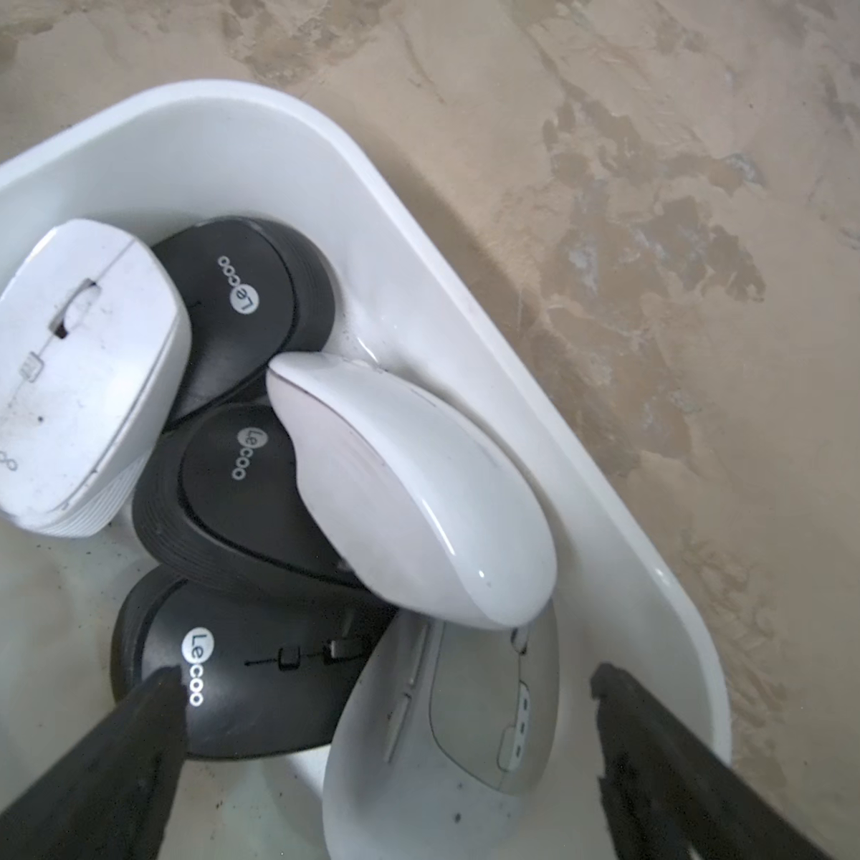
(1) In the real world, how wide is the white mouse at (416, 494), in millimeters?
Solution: approximately 53 millimeters
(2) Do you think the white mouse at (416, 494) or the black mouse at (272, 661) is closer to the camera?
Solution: the white mouse
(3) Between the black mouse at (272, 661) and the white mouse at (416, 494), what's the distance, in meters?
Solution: approximately 0.074 meters
